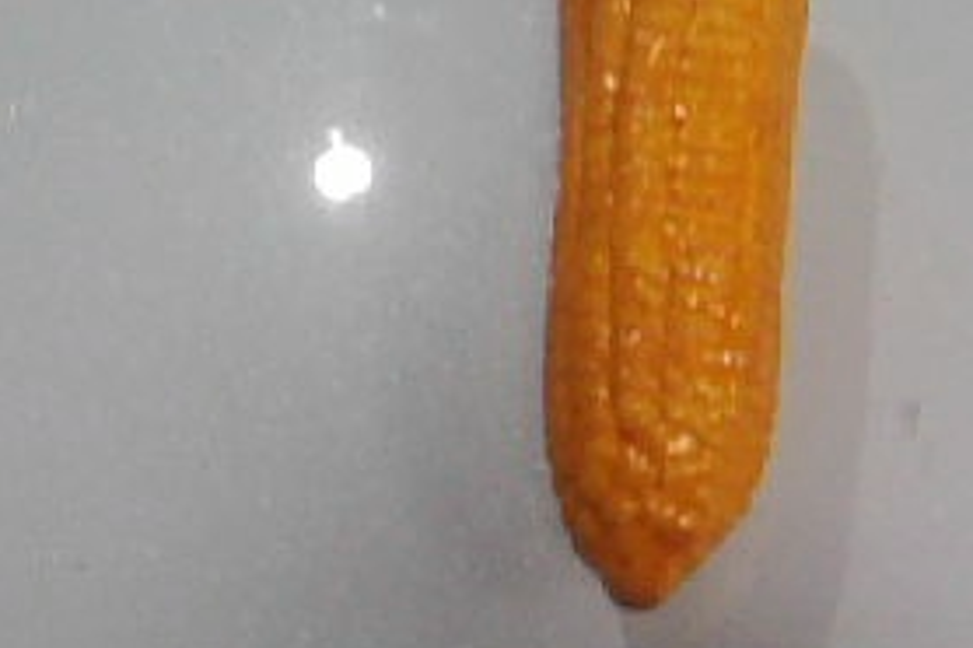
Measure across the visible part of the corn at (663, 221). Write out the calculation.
Real size ≈ 3.7 cm
Endpoints: (559, 217), (786, 226)
Size in the image = sqrt((786 - 559)^2 + (226 - 217)^2) = 227 px
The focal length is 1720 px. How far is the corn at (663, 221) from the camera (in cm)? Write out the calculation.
Depth = focal length * real size / size in the image = 1720 * 3.7 / 227 = 28.0 cm
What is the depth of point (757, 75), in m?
0.277
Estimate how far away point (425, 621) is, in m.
0.292
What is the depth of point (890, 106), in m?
0.324
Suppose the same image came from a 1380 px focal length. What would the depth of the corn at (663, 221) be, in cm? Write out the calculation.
Depth = focal length * real size / size in the image = 1380 * 3.7 / 227 = 22.5 cm
